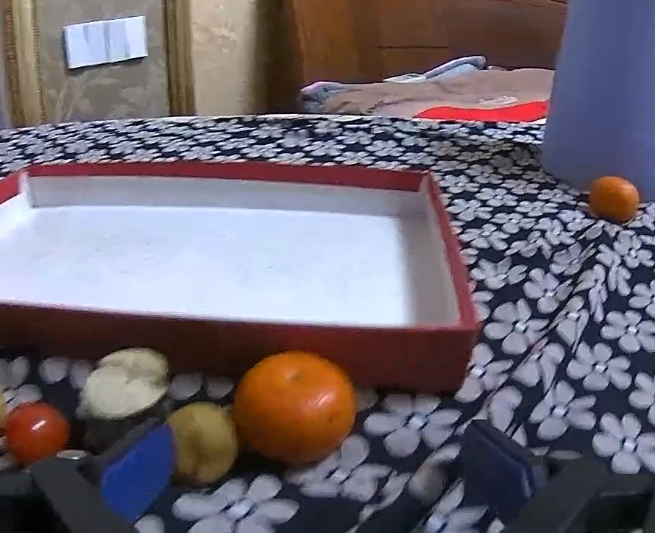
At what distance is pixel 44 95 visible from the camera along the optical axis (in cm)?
95.0

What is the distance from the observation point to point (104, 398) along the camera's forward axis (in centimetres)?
18.4

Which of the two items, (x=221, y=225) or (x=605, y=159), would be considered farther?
(x=605, y=159)

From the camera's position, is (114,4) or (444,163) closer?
(444,163)

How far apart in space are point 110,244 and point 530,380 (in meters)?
0.269

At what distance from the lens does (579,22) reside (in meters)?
0.460

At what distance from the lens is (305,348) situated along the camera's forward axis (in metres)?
0.217

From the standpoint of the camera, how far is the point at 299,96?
4.017ft

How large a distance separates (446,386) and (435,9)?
5.134 feet

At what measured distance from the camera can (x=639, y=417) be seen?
8.29 inches

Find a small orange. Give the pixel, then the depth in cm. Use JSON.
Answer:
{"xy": [614, 196], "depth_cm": 40.2}

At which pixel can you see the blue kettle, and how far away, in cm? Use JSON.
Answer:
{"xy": [631, 77], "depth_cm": 43.2}

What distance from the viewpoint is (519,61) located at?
186.0cm

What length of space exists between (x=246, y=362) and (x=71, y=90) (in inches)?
38.81

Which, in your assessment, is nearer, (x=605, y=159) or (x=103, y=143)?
(x=605, y=159)

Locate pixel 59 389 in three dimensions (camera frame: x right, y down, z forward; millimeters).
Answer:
(-116, 52, 213)

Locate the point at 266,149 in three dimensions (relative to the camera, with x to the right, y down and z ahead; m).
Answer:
(-0.061, -0.117, 0.537)

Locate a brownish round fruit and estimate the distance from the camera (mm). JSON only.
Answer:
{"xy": [204, 442], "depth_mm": 178}

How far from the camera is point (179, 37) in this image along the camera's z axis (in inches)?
43.03

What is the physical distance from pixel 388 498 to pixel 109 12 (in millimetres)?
1107
